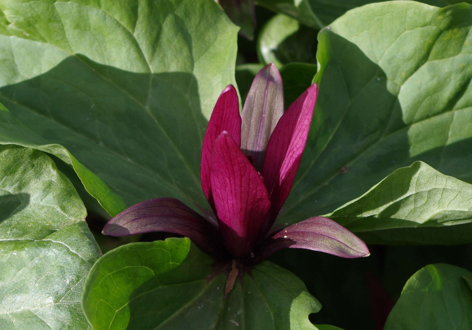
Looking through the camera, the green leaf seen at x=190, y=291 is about 186 millimeters away.
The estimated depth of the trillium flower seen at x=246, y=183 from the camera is 170 millimeters.
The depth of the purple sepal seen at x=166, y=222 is 180 millimeters.
